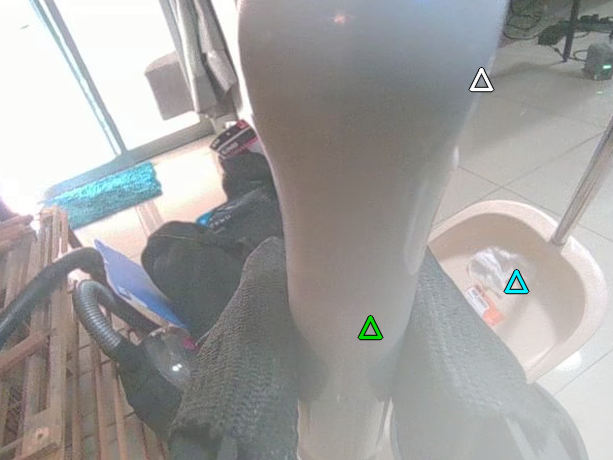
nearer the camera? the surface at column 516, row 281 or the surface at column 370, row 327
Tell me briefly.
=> The surface at column 370, row 327, it seems.
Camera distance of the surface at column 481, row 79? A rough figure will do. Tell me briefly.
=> That's 7 centimeters.
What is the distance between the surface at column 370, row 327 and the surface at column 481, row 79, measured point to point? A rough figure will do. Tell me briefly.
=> 4 centimeters or so.
